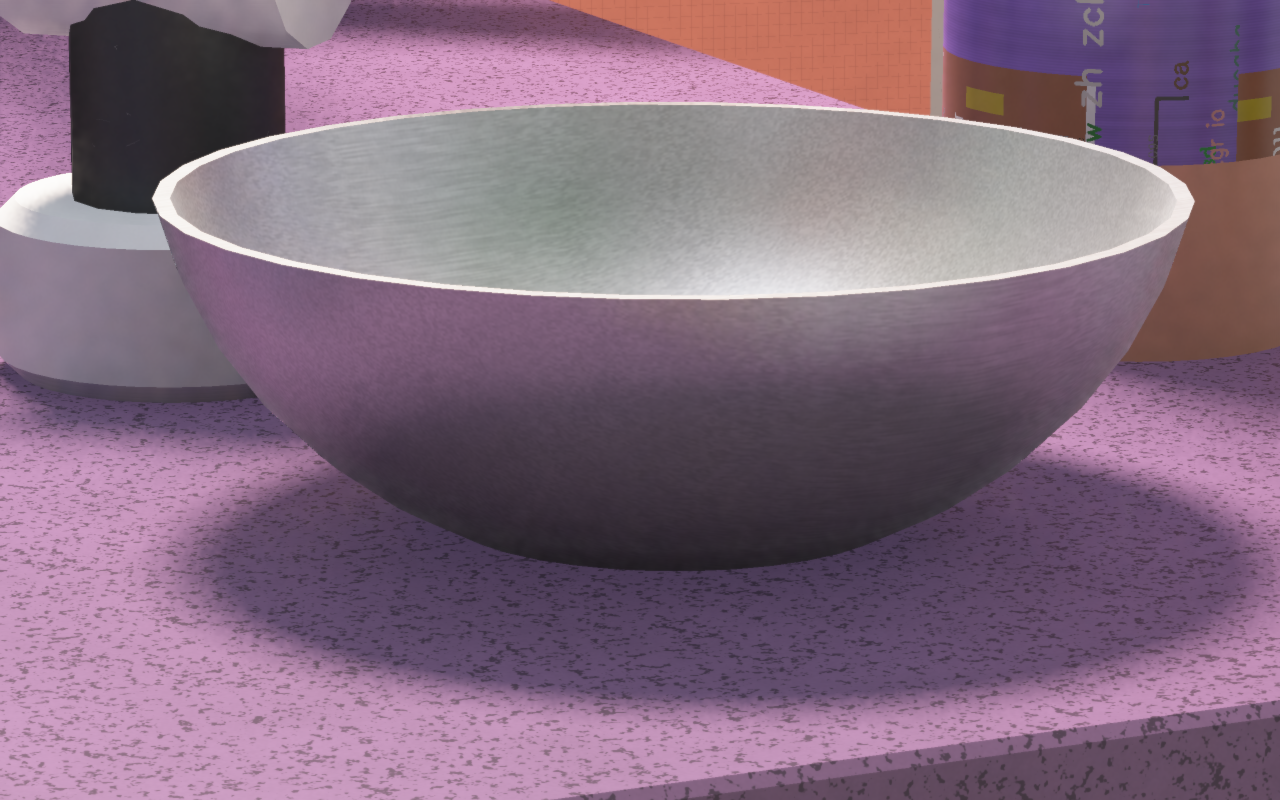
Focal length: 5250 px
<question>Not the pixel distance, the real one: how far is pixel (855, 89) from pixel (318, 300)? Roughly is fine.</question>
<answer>approximately 3.03 m</answer>
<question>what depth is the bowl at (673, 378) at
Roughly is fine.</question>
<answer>approximately 0.84 m</answer>
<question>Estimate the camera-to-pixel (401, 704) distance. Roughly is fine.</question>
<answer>approximately 0.82 m</answer>
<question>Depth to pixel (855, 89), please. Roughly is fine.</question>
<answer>approximately 3.87 m</answer>
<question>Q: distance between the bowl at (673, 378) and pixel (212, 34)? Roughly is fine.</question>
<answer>approximately 0.21 m</answer>
